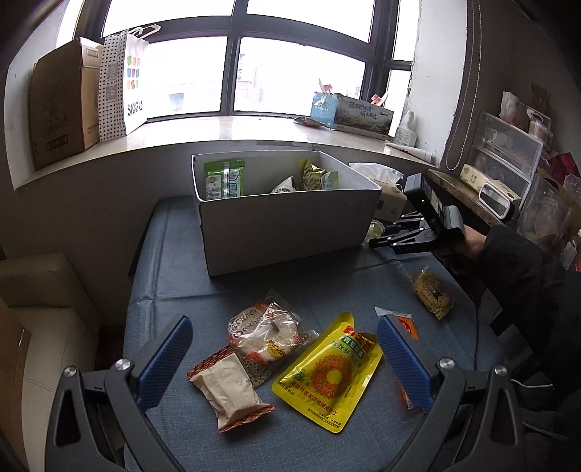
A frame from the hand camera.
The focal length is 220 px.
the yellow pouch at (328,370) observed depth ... 20.4 cm.
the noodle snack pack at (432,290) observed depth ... 30.8 cm.
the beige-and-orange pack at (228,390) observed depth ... 17.5 cm.
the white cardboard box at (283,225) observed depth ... 30.2 cm.
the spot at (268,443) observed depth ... 15.3 cm.
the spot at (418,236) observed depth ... 32.2 cm.
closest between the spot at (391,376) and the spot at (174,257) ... The spot at (391,376).
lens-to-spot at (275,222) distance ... 29.2 cm.
